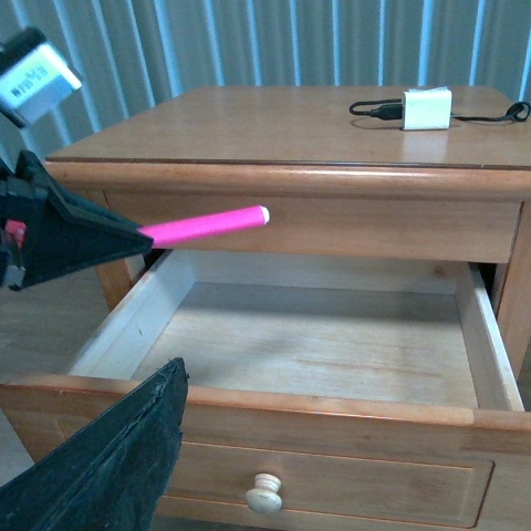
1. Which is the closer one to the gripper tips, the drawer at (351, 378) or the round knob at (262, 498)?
the round knob
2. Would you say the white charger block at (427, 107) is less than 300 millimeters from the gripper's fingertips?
no
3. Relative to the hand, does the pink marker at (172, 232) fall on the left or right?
left
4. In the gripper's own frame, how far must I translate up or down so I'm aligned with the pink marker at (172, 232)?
down 49 millimeters
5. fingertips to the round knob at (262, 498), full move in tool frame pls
left 49 millimeters, then down 208 millimeters, then forward 101 millimeters
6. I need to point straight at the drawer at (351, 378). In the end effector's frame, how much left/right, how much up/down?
right 18 millimeters, then down 238 millimeters
